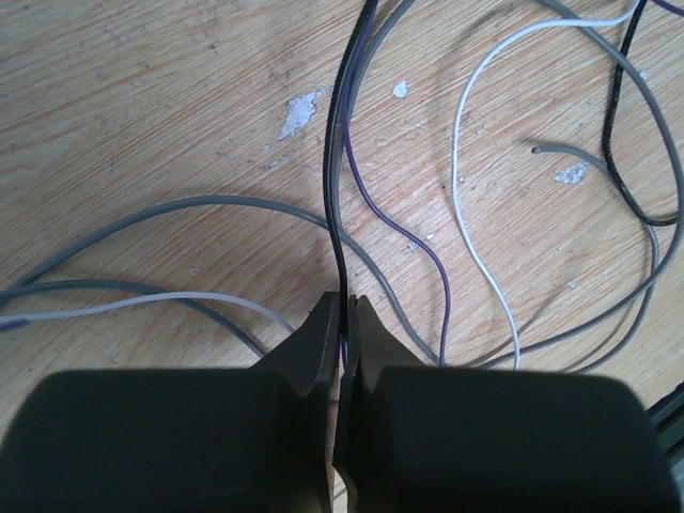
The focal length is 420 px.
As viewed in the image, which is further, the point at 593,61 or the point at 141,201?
the point at 593,61

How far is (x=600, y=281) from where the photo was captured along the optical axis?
0.20 metres

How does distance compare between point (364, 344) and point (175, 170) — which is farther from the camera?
point (175, 170)

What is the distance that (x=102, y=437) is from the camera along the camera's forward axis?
31mm

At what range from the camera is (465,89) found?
138mm

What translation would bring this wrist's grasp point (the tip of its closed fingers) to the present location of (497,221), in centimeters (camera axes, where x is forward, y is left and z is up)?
(1.6, -6.8, 3.2)

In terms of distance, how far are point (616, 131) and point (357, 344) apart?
15.0 centimetres

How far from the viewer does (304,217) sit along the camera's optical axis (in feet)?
0.46

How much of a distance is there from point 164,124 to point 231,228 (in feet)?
0.12

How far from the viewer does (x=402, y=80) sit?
13.5 cm

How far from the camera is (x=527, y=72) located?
0.15 meters

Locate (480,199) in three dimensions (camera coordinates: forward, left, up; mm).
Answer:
(160, -53, 22)

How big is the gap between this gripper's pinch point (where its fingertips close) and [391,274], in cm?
2.9

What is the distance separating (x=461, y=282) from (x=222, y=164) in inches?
4.03

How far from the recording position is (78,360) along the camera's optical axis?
132mm

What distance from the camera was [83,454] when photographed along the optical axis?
3.0 cm

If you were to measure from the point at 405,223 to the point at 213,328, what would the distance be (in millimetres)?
77

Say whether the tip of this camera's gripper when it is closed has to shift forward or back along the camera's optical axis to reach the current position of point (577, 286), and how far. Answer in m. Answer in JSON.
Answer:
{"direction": "forward", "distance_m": 0.042}

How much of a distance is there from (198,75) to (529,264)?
0.15 m

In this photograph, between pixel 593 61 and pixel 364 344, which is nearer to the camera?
pixel 364 344

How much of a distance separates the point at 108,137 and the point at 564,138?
160 mm

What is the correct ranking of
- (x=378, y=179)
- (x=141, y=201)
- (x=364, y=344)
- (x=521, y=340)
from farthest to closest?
(x=521, y=340) > (x=378, y=179) > (x=141, y=201) > (x=364, y=344)

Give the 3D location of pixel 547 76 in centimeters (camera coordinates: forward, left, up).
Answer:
(15.1, -7.5, 6.6)

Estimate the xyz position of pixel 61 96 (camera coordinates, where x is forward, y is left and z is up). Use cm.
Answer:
(10.9, 7.4, 4.2)

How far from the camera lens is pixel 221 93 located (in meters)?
0.12

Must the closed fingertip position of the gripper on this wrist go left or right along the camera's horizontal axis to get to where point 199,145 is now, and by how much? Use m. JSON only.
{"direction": "left", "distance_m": 0.036}

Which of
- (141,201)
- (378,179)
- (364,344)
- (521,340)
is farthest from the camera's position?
(521,340)
